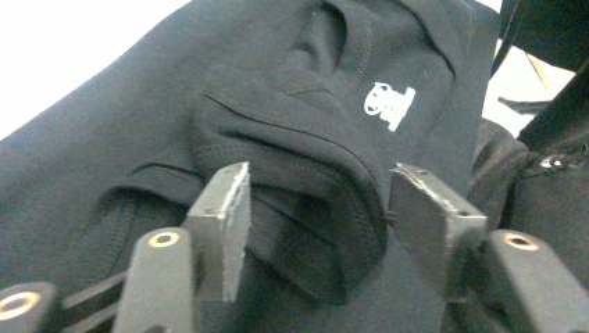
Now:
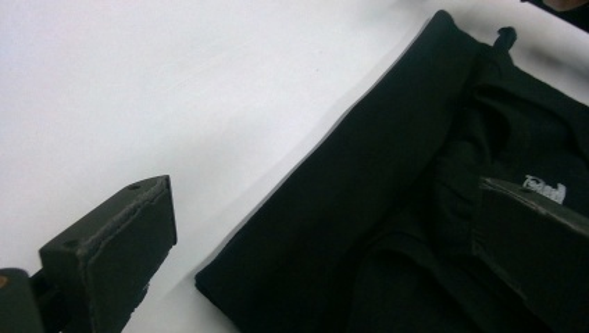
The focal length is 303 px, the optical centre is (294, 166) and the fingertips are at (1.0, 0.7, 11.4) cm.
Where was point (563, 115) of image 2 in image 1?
[409, 4]
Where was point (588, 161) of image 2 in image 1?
[446, 59]
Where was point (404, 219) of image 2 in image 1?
[171, 149]
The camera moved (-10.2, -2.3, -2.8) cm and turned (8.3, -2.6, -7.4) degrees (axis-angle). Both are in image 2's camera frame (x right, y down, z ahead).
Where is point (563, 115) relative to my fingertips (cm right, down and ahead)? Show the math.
In image 1: (409, 4)
Lens distortion: small
With the camera's turn undone = (409, 4) rotated by (-8.3, 2.6, 7.4) degrees = (434, 70)
Parallax in x = 434 − 563 = -129 px
Pixels from centre = 434 − 294 = 140 px
Depth = (focal length × move right − pixels from centre × move ahead) ÷ parallax = (303 × (-10.2) − 140 × (-2.8)) ÷ (-129) = (-3090.6 − (-392)) ÷ (-129) = -2698.6 ÷ (-129) = 20.9 cm
Right of the camera ≈ 18.8 cm
Down from the camera ≈ -3.6 cm
From the fingertips = (right, down, depth) − fingertips = (18.8, -3.6, 20.9) − (1.0, 0.7, 11.4) = (17.8, -4.3, 9.5) cm
Between the fingers? no
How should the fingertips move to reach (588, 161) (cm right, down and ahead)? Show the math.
In image 1: (446, 59)
Lens distortion: small
With the camera's turn undone = (446, 59) rotated by (-8.3, 2.6, 7.4) degrees = (468, 125)
Parallax in x = 468 − 588 = -120 px
Pixels from centre = 468 − 294 = 174 px
Depth = (focal length × move right − pixels from centre × move ahead) ÷ parallax = (303 × (-10.2) − 174 × (-2.8)) ÷ (-120) = (-3090.6 − (-487.2)) ÷ (-120) = -2603.4 ÷ (-120) = 21.7 cm
Right of the camera ≈ 21.3 cm
Down from the camera ≈ -0.4 cm
From the fingertips = (right, down, depth) − fingertips = (21.3, -0.4, 21.7) − (1.0, 0.7, 11.4) = (20.3, -1.1, 10.3) cm
Between the fingers? no
